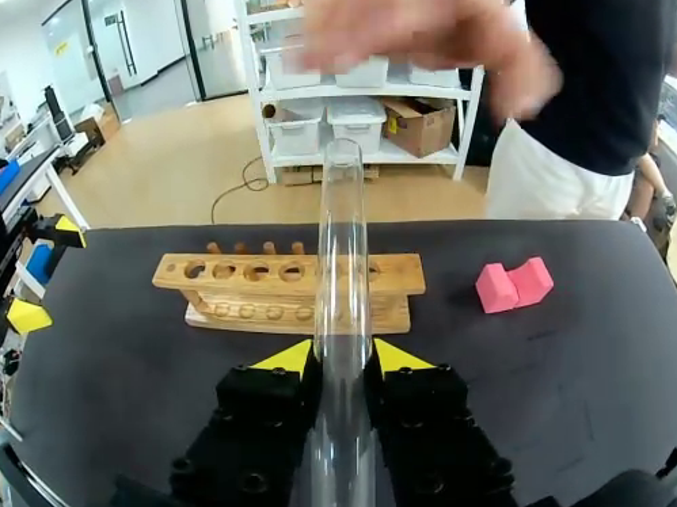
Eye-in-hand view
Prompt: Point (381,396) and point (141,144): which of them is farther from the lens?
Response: point (141,144)

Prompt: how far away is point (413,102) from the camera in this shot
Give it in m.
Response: 1.40

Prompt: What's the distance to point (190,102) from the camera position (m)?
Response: 2.87

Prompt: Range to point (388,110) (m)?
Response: 1.44

